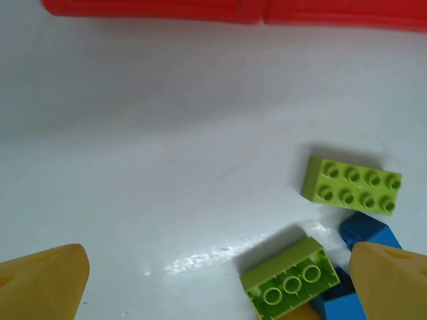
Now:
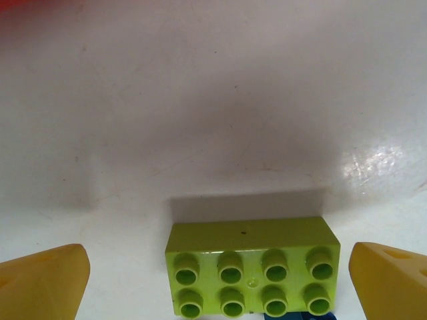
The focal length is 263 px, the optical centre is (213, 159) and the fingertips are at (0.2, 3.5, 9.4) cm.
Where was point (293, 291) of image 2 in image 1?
[376, 197]
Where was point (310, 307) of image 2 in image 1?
[385, 207]
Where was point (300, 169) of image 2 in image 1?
[379, 140]
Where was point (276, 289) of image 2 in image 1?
[369, 194]
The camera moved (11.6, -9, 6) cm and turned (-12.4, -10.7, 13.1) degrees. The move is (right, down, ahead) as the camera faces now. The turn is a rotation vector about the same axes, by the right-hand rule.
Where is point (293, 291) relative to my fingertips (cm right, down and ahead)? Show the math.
Same point in image 1: (376, 197)
Lens distortion: small
Without the rotation = (376, 197) rotated by (12.4, 10.7, -13.1) degrees = (454, 91)
Disparity in y = 91 − 291 = -200 px
Pixels from centre = 91 − 159 = -68 px
Depth = (focal length × move down − pixels from centre × move ahead) / disparity = (263 × (-9) − (-68) × 6) / (-200) = (-2367 − (-408)) / (-200) = -1959 / (-200) = 9.8 cm
Right of the camera = (x − centre x) × depth / focal length = (293 − 213) × 9.8 / 263 = 3.0 cm
Down from the camera = (y − centre y) × depth / focal length = (291 − 159) × 9.8 / 263 = 4.9 cm
From the fingertips = (right, down, depth) − fingertips = (3.0, 4.9, 9.8) − (0.2, 3.5, 9.4) = (2.8, 1.4, 0.4) cm
Would the fingertips close on that exact spot? maybe
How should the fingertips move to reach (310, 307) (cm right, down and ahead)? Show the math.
Same point in image 1: (385, 207)
Lens distortion: small
Without the rotation = (385, 207) rotated by (12.4, 10.7, -13.1) degrees = (467, 100)
Disparity in y = 100 − 307 = -207 px
Pixels from centre = 100 − 159 = -59 px
Depth = (focal length × move down − pixels from centre × move ahead) / disparity = (263 × (-9) − (-59) × 6) / (-207) = (-2367 − (-354)) / (-207) = -2013 / (-207) = 9.7 cm
Right of the camera = (x − centre x) × depth / focal length = (310 − 213) × 9.7 / 263 = 3.6 cm
Down from the camera = (y − centre y) × depth / focal length = (307 − 159) × 9.7 / 263 = 5.5 cm
From the fingertips = (right, down, depth) − fingertips = (3.6, 5.5, 9.7) − (0.2, 3.5, 9.4) = (3.4, 2.0, 0.3) cm
Would the fingertips close on that exact spot? no
